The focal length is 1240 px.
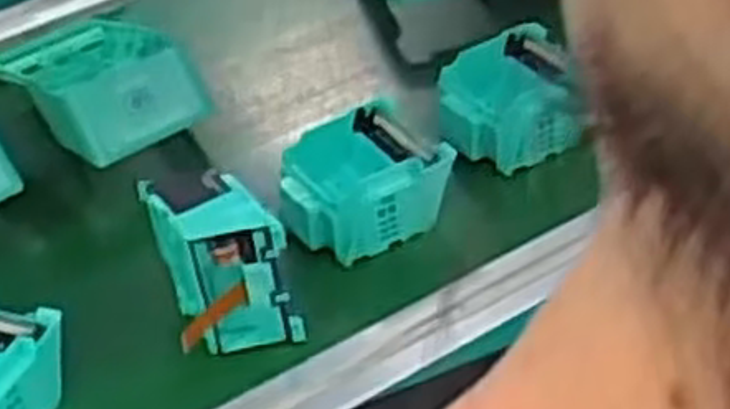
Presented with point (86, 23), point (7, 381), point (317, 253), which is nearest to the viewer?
point (7, 381)

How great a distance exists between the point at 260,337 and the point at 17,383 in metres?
0.113

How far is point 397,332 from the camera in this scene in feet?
1.902

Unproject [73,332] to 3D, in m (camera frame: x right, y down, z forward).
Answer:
(-0.147, 0.065, 0.628)

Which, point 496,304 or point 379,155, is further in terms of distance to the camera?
point 379,155

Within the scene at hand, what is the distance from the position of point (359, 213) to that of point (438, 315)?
0.071 meters

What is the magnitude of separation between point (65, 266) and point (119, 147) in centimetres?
7.5

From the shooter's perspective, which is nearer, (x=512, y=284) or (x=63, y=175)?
(x=512, y=284)

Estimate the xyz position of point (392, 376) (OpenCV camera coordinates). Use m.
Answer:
(0.012, 0.077, 0.557)

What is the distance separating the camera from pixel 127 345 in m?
0.622

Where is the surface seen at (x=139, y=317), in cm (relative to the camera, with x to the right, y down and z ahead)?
(-11.6, 5.8, 63.9)

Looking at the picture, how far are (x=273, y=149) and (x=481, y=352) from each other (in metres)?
0.219

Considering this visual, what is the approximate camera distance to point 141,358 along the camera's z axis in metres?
0.614

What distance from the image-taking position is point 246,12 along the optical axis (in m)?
0.848

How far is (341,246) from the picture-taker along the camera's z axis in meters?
0.629

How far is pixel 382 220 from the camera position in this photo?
0.628 metres

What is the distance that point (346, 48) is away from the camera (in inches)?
31.63

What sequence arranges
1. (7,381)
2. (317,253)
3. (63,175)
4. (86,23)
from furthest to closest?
(86,23) > (63,175) > (317,253) > (7,381)

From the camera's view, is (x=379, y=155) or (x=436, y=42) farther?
(x=436, y=42)

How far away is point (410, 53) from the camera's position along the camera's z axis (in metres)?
0.788

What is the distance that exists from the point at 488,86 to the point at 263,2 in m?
0.226

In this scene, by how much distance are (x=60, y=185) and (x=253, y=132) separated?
0.116 metres

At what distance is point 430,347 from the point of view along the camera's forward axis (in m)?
0.571
